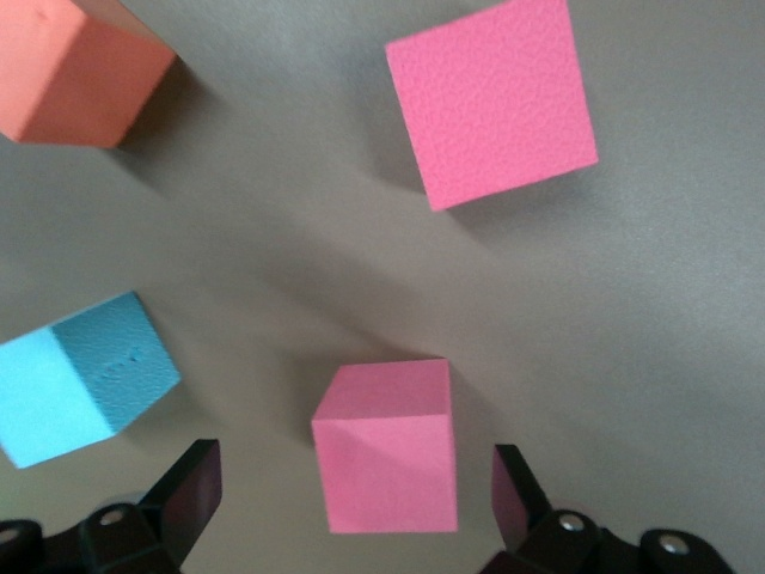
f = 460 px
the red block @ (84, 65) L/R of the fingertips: Left.
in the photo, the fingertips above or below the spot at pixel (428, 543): Above.
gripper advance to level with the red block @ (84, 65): 30 mm.
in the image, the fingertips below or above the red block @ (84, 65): Below.
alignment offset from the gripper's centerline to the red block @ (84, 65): 109 mm to the left and 150 mm up.
